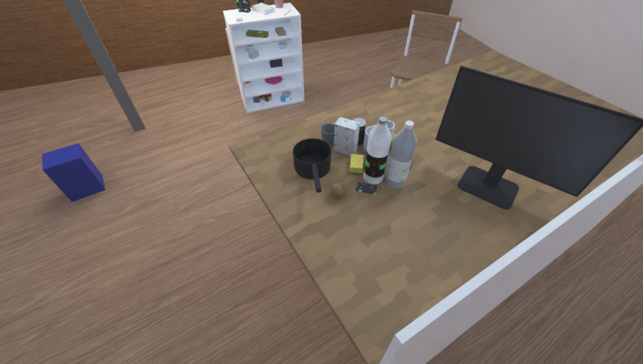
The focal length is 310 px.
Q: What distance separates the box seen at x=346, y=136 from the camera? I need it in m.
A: 1.42 m
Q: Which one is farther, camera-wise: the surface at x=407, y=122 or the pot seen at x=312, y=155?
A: the pot seen at x=312, y=155
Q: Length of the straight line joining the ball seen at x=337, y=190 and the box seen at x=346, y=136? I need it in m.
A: 0.29 m
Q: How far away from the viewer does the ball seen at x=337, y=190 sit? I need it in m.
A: 1.26 m
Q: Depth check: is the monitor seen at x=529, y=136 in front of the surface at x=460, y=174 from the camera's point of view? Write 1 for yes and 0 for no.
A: 1
